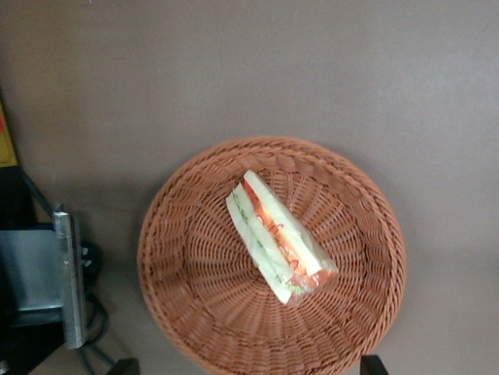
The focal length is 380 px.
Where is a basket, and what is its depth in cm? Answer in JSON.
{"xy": [210, 298], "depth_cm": 46.7}
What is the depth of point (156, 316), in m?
0.43
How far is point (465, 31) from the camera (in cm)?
38.5
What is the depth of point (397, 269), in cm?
40.1
